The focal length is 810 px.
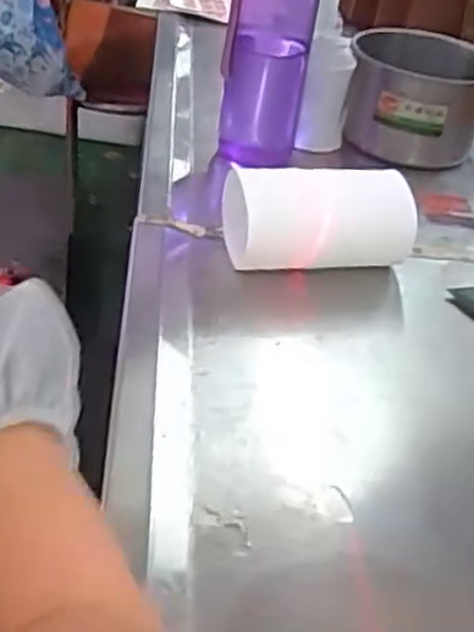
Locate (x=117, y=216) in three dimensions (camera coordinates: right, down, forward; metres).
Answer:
(-0.292, -0.244, 1.974)

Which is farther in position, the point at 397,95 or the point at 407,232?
the point at 397,95

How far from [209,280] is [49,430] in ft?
1.04

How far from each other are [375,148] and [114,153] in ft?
5.17

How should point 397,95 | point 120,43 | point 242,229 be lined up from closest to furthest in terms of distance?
point 242,229, point 397,95, point 120,43

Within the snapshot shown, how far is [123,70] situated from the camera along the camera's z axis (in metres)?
1.53

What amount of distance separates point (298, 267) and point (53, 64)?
0.95 metres

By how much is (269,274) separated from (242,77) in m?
0.22

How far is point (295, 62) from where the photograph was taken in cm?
69.0

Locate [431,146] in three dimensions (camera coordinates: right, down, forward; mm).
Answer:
(180, -158, 746)

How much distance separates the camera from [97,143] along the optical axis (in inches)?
87.74

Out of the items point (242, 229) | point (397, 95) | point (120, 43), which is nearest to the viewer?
point (242, 229)

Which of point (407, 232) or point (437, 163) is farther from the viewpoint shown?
point (437, 163)

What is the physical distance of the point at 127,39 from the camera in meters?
1.53

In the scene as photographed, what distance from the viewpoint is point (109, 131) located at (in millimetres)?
2188

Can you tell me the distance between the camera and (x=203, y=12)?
1066mm

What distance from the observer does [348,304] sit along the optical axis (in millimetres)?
579

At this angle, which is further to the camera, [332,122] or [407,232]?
[332,122]

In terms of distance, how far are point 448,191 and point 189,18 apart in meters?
0.50

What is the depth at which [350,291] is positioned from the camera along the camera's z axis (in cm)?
59.3

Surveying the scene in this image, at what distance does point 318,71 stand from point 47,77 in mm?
814

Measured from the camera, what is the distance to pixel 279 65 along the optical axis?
67.8cm

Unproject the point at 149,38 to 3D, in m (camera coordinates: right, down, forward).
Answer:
(-0.168, -0.536, 1.527)
